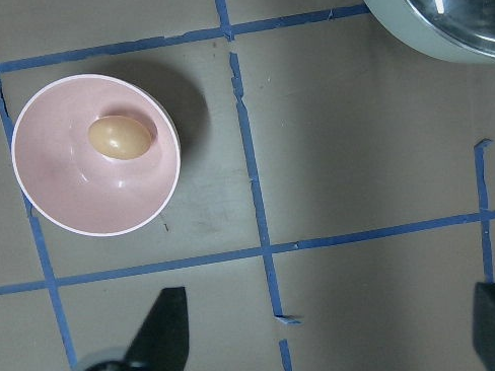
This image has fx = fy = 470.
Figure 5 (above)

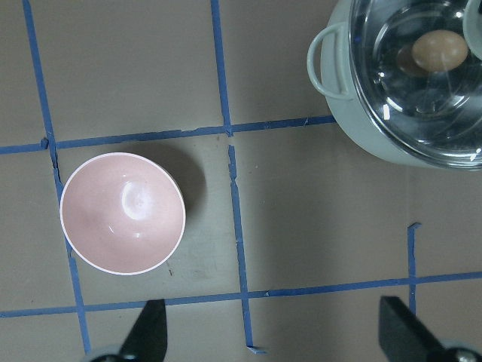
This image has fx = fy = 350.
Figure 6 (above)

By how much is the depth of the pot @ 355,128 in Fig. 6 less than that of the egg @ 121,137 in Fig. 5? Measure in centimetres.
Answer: 7.9 centimeters
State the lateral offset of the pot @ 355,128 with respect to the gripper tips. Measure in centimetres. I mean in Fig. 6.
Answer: 10.7 centimeters to the right
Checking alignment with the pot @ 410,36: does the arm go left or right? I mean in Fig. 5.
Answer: Right
